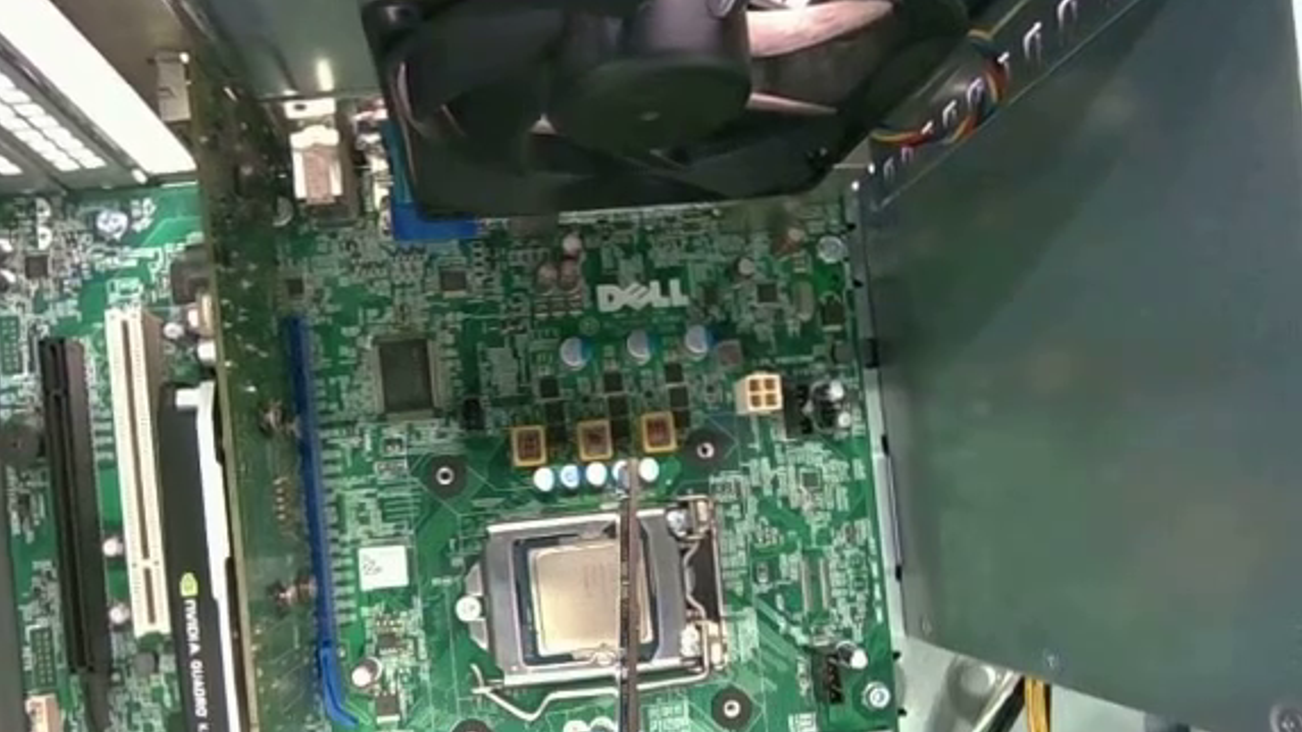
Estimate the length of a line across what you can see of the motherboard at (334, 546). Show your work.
True span ≈ 24.4 cm
Edges: (15, 573), (876, 501)
Apparent span = √((876 − 15)² + (573 − 501)²) = 864 px
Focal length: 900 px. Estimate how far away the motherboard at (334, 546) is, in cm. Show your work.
Distance from the camera = focal length × true span / apparent span = 900 × 24.4 / 864 = 25.4 cm
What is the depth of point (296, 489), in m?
0.23
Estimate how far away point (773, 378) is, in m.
0.26
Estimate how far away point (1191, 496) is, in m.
0.15
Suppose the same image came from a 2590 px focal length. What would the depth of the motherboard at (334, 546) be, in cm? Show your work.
Distance from the camera = focal length × true span / apparent span = 2590 × 24.4 / 864 = 73.1 cm
